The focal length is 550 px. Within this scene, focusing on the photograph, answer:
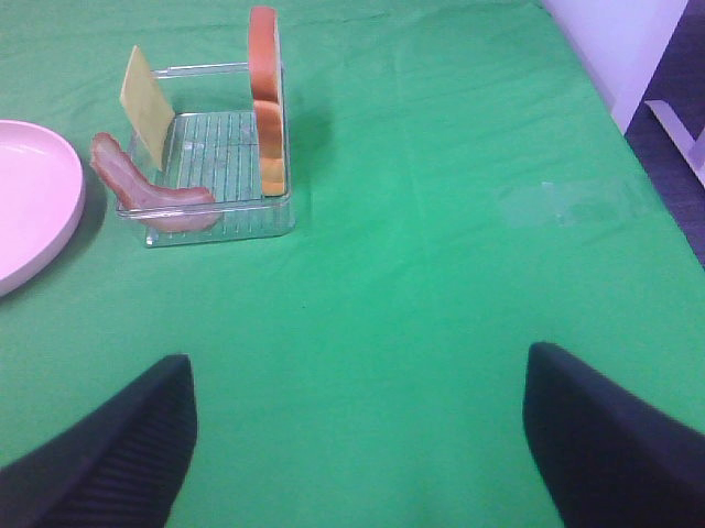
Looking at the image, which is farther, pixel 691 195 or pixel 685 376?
pixel 691 195

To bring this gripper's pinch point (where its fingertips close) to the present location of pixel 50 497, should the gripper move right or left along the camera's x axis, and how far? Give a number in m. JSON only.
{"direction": "left", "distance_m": 0.037}

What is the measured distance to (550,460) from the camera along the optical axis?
0.109m

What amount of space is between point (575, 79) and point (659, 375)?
343mm

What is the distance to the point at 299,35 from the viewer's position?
650mm

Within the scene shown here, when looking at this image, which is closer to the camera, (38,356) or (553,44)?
(38,356)

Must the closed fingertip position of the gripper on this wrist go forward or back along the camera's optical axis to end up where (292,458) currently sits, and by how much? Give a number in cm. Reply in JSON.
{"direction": "forward", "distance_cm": 22.5}

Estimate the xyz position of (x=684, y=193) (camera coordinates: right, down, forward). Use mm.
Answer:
(745, -115, 1248)

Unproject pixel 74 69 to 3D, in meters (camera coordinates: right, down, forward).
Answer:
(-0.304, -0.191, 0.607)

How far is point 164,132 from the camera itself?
0.534 metres

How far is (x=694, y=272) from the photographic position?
17.02 inches

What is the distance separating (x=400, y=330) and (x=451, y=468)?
10.0 centimetres

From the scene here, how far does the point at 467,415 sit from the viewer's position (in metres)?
0.361

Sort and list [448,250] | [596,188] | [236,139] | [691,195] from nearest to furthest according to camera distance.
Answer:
[448,250] < [596,188] < [236,139] < [691,195]

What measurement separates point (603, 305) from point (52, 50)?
24.81 inches

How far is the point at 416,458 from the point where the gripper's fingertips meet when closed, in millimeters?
250

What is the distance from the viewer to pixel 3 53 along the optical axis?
0.629 meters

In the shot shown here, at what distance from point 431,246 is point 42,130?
36.2cm

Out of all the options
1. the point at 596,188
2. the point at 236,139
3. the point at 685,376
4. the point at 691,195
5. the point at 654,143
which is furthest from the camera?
the point at 654,143

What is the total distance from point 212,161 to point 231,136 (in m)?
0.038

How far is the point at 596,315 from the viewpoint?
409 mm

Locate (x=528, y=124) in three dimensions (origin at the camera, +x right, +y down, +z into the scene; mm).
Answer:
(174, -118, 547)

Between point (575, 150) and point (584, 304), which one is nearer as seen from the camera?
point (584, 304)

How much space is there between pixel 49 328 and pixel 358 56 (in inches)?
16.44

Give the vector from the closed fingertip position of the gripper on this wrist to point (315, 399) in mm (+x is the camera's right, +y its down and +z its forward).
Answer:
(-25, 73, 249)

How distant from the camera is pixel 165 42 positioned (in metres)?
0.642

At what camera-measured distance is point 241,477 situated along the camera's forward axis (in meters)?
0.339
